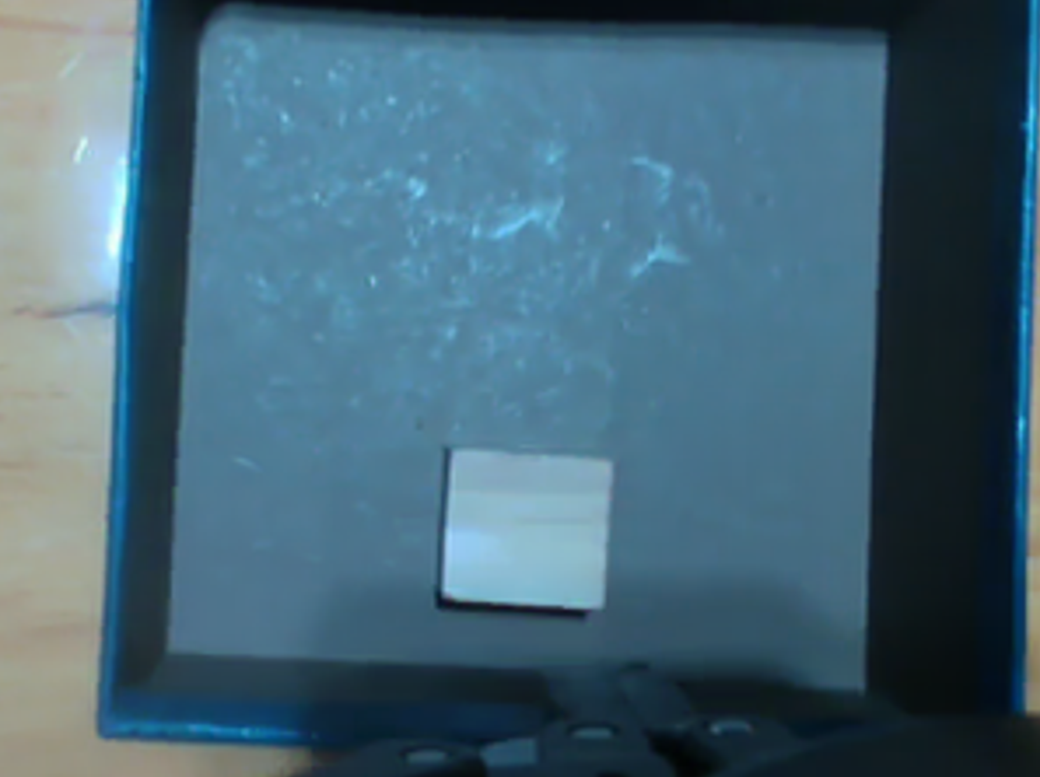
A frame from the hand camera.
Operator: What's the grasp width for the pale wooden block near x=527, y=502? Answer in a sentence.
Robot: It measures about 3.0 cm.
